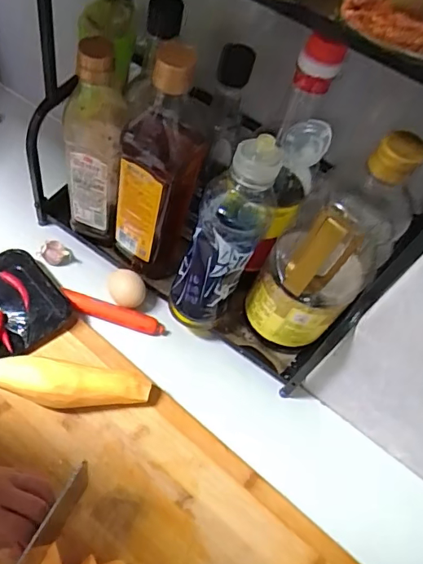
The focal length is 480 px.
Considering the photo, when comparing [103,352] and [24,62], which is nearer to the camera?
[103,352]

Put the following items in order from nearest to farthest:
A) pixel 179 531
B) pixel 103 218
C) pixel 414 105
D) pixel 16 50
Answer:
pixel 179 531 → pixel 414 105 → pixel 103 218 → pixel 16 50

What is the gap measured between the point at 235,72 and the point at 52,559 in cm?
49.7

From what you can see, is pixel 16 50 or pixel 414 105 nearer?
pixel 414 105

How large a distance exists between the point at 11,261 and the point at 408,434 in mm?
498

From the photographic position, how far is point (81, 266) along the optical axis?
62.1 centimetres

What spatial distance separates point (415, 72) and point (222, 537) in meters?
0.41

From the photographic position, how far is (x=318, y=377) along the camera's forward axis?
0.57 meters

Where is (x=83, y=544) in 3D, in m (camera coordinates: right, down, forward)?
(-0.123, 0.255, 0.416)

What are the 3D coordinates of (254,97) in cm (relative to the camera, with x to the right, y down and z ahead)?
(4.2, -20.8, 63.6)

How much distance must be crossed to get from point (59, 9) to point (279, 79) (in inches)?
12.21

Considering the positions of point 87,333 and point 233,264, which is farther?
point 87,333

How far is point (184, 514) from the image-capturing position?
1.509ft

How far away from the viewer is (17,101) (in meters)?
0.78

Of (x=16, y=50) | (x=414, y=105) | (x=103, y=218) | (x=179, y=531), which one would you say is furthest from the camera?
(x=16, y=50)

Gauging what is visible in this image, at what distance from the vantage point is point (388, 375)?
49.9 centimetres

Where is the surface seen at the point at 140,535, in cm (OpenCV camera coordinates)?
(-6.9, 25.3, 43.6)

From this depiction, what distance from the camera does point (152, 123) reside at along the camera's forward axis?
50.1cm

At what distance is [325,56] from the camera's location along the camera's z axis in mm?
434

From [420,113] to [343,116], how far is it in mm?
72

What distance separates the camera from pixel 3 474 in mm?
401

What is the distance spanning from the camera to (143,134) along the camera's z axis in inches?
20.07

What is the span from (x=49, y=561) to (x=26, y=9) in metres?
0.66
